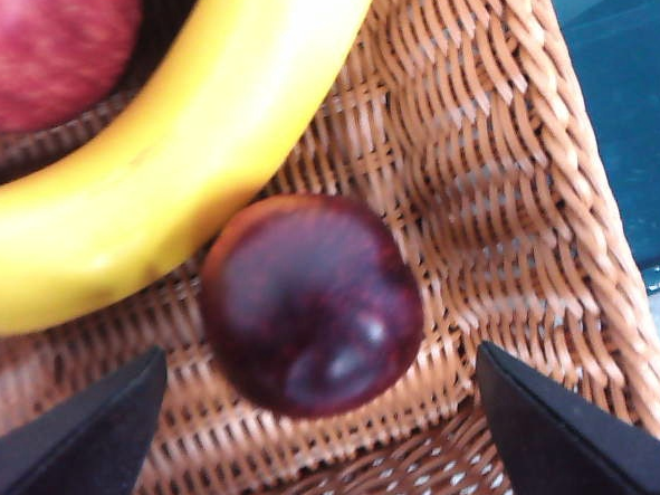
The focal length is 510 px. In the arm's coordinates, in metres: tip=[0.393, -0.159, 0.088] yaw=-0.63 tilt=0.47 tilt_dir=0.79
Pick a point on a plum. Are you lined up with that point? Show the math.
Plum: at (313, 302)
Going straight down, the gripper lands at: (327, 358)
Error right in the image: about -0.004 m
Error up in the image: about 0.014 m
Image right, in the arm's axes = (cos(yaw), sin(yaw)) = (cos(-0.63), sin(-0.63)) = (0.808, -0.589)
Image up, in the arm's axes = (-sin(yaw), cos(yaw)) = (0.589, 0.808)
Move = error right * image right + error up * image up = -0.004 * (0.808, -0.589) + 0.014 * (0.589, 0.808) = (0.005, 0.014) m
New position = tip + move = (0.393, -0.159) + (0.005, 0.014) = (0.398, -0.145) m
Distance to move = sqrt(0.005^2 + 0.014^2) = 0.015 m
Lined up (within 0.02 m)? 0.015 < 0.02, so yes
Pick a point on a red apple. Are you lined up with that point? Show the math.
Red apple: at (41, 40)
Going straight down, the gripper lands at: (327, 358)
Error right in the image: about -0.065 m
Error up in the image: about 0.072 m
Image right, in the arm's axes = (cos(yaw), sin(yaw)) = (cos(-0.63), sin(-0.63)) = (0.808, -0.589)
Image up, in the arm's axes = (-sin(yaw), cos(yaw)) = (0.589, 0.808)
Move = error right * image right + error up * image up = -0.065 * (0.808, -0.589) + 0.072 * (0.589, 0.808) = (-0.010, 0.096) m
New position = tip + move = (0.393, -0.159) + (-0.010, 0.096) = (0.383, -0.063) m
Distance to move = sqrt((-0.010)^2 + 0.096^2) = 0.097 m
Lined up (within 0.02 m)? 0.097 >= 0.02, so no
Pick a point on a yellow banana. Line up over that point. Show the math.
Yellow banana: at (146, 180)
Going straight down, the gripper lands at: (327, 358)
Error right in the image: about -0.047 m
Error up in the image: about 0.045 m
Image right, in the arm's axes = (cos(yaw), sin(yaw)) = (cos(-0.63), sin(-0.63)) = (0.808, -0.589)
Image up, in the arm's axes = (-sin(yaw), cos(yaw)) = (0.589, 0.808)
Move = error right * image right + error up * image up = -0.047 * (0.808, -0.589) + 0.045 * (0.589, 0.808) = (-0.011, 0.064) m
New position = tip + move = (0.393, -0.159) + (-0.011, 0.064) = (0.382, -0.095) m
Distance to move = sqrt((-0.011)^2 + 0.064^2) = 0.065 m
Lined up before the move (within 0.02 m)? 0.065 >= 0.02, so no
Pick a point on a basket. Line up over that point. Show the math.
Basket: at (495, 190)
Going straight down, the gripper lands at: (327, 358)
Error right in the image: about 0.050 m
Error up in the image: about 0.045 m
Image right, in the arm's axes = (cos(yaw), sin(yaw)) = (cos(-0.63), sin(-0.63)) = (0.808, -0.589)
Image up, in the arm's axes = (-sin(yaw), cos(yaw)) = (0.589, 0.808)
Move = error right * image right + error up * image up = 0.050 * (0.808, -0.589) + 0.045 * (0.589, 0.808) = (0.067, 0.007) m
New position = tip + move = (0.393, -0.159) + (0.067, 0.007) = (0.460, -0.152) m
Distance to move = sqrt(0.067^2 + 0.007^2) = 0.067 m
Lined up before the move (within 0.02 m)? 0.067 >= 0.02, so no
